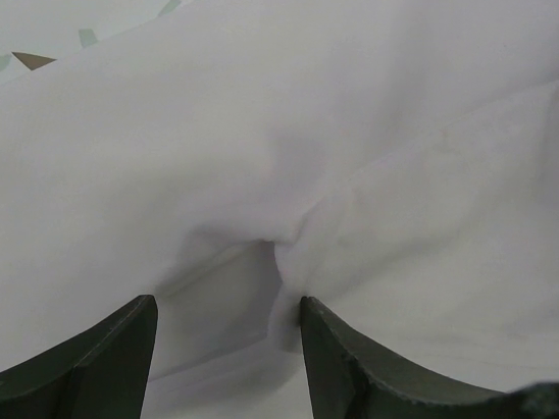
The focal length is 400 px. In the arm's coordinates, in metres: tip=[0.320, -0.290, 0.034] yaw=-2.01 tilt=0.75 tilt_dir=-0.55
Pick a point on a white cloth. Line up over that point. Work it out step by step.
White cloth: pixel (257, 149)
Where the gripper would land: (225, 295)
Gap right in the image ≈ 0.014 m
Gap up in the image ≈ 0.060 m
Image right, in the arm's axes = (cos(yaw), sin(yaw)) = (cos(-2.01), sin(-2.01)) = (-0.425, -0.905)
Image up, in the arm's axes = (-sin(yaw), cos(yaw)) = (0.905, -0.425)
Move = gap right × image right + gap up × image up = 0.014 × (-0.425, -0.905) + 0.060 × (0.905, -0.425) = (0.048, -0.038) m
New position = tip + move = (0.320, -0.290) + (0.048, -0.038) = (0.368, -0.328) m
Distance to move = √(0.048² + (-0.038)²) = 0.061 m
Lined up to begin with (within 0.02 m)? 0.061 ≥ 0.02, so no
